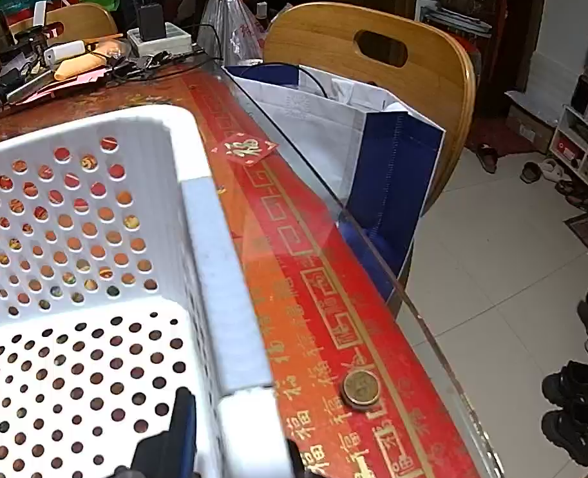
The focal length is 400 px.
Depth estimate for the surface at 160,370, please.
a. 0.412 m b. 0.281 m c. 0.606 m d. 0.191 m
d.
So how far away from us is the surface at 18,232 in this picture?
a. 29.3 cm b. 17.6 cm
b.
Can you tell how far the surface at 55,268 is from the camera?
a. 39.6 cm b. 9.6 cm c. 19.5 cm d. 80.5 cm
c.
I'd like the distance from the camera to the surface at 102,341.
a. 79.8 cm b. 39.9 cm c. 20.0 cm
c.
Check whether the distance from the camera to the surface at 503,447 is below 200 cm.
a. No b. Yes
b.
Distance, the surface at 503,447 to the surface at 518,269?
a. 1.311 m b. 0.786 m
b.
